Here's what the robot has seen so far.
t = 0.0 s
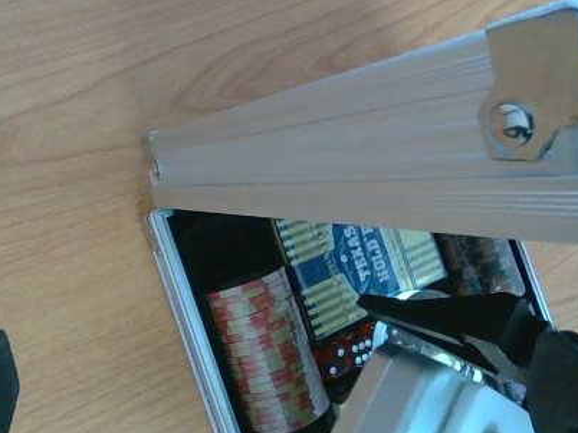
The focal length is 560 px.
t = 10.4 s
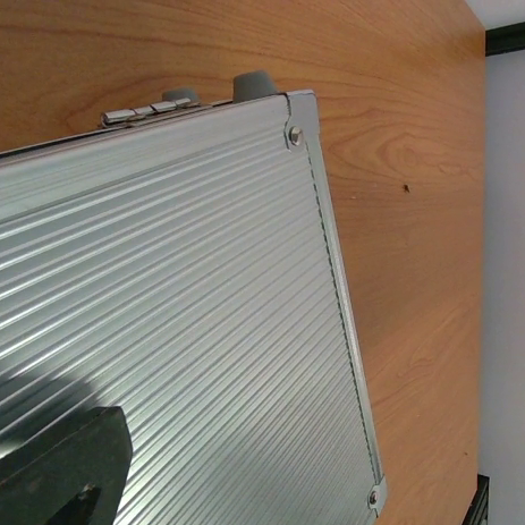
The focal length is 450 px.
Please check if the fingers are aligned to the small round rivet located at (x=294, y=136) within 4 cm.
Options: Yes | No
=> No
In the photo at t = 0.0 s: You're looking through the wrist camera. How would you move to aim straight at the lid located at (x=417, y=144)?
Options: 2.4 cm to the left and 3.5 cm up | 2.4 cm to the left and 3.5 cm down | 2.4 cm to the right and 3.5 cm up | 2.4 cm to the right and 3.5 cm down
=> 2.4 cm to the right and 3.5 cm up
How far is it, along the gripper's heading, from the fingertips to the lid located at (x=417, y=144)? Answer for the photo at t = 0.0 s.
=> 1.4 cm
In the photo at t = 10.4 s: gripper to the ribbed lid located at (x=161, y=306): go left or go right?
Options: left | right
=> left
